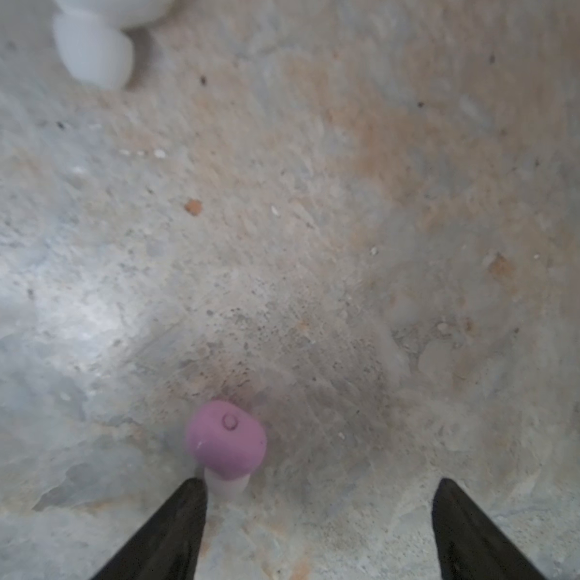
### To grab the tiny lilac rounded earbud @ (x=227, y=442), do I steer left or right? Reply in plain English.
Horizontally, the tiny lilac rounded earbud @ (x=227, y=442) is offset from the gripper to the left.

